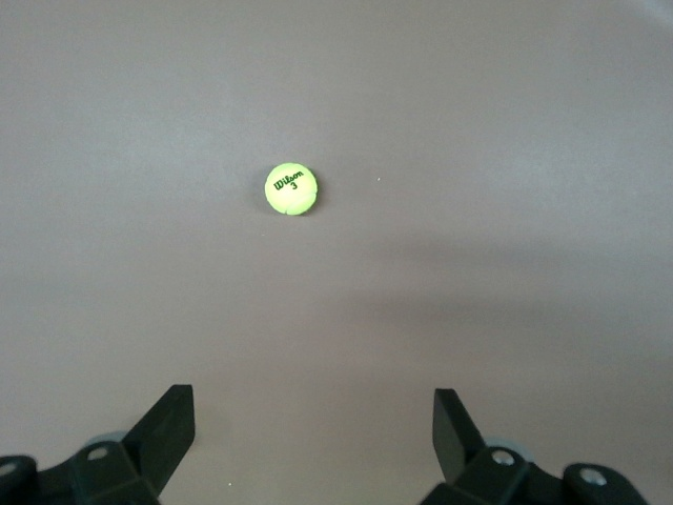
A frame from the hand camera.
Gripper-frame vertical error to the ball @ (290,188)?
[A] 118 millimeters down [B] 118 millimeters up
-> [B] 118 millimeters up
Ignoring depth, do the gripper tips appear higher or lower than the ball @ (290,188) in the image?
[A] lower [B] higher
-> [A] lower
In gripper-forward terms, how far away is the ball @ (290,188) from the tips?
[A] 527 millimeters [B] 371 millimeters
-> [B] 371 millimeters
